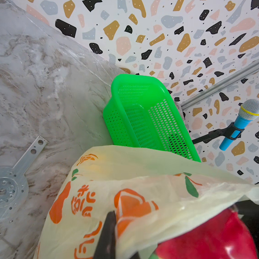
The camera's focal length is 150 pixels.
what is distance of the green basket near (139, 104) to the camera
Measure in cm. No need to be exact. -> 54 cm
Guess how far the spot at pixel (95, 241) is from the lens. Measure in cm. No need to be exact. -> 10 cm
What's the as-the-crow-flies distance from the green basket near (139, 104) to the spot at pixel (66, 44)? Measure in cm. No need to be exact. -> 28 cm
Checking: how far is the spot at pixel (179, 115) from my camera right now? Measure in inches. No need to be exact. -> 20 in
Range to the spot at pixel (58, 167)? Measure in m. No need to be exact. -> 0.28 m
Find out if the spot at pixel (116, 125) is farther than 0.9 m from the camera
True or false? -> false
